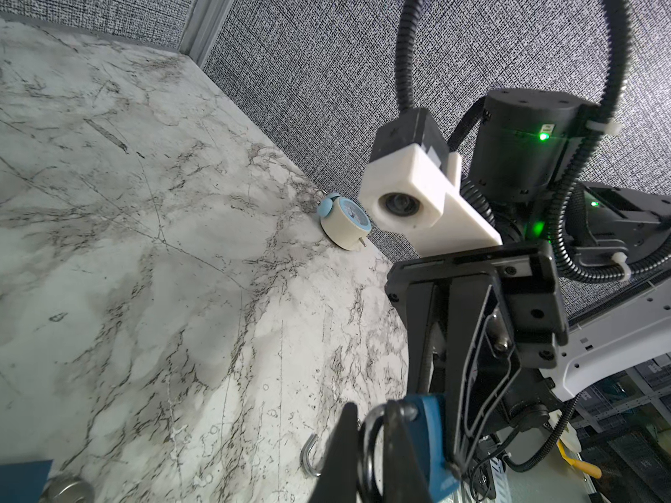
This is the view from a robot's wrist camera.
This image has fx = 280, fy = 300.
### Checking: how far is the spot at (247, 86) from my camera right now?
Around 626 millimetres

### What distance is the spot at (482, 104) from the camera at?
Around 186 millimetres

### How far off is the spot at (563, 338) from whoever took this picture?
Around 144 millimetres

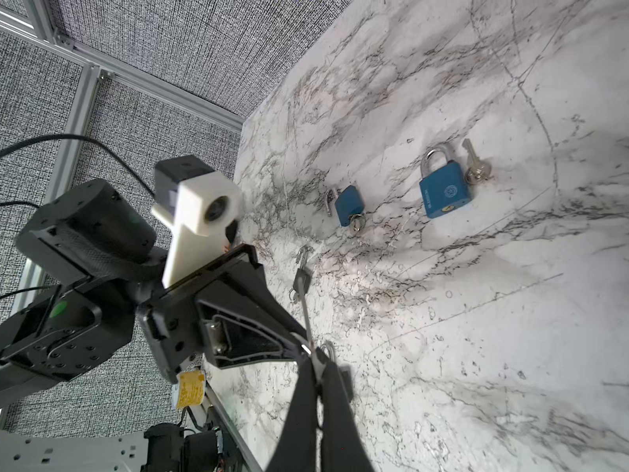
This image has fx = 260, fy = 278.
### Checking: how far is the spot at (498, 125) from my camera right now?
Around 204 millimetres

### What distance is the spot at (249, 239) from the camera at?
Around 623 millimetres

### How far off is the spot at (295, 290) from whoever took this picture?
Around 415 millimetres

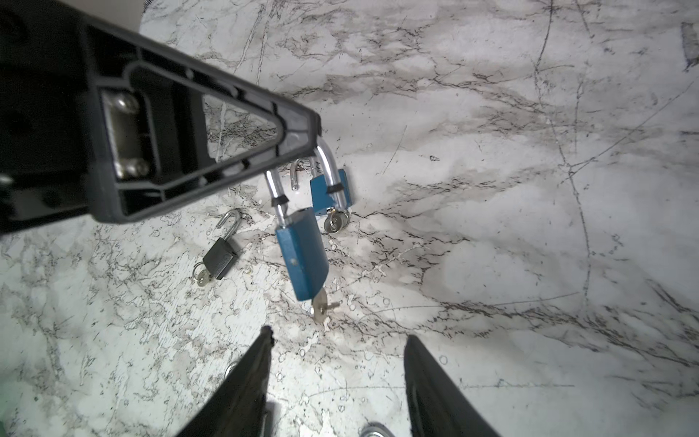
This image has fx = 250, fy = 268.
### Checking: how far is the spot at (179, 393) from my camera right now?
Around 229 millimetres

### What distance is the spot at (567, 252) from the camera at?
Around 173 millimetres

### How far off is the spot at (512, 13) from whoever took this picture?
Around 247 millimetres

